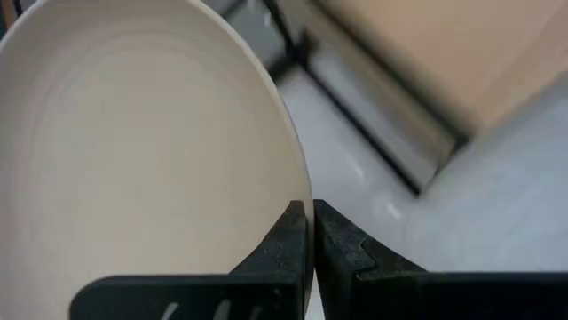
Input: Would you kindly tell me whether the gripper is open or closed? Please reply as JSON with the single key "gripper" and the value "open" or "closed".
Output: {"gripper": "closed"}
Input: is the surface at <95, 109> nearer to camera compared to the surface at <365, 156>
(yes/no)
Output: Yes
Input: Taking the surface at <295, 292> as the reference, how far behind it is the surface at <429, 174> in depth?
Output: 25.7 centimetres
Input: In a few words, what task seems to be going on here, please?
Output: Holding or moving a plate-like object
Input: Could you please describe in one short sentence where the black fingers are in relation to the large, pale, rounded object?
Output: The black fingers are at the lower right edge of the pale, rounded object, on either side of its rim.
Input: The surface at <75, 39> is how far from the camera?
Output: 13.9 centimetres
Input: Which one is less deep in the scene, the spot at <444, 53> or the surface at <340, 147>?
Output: The spot at <444, 53>
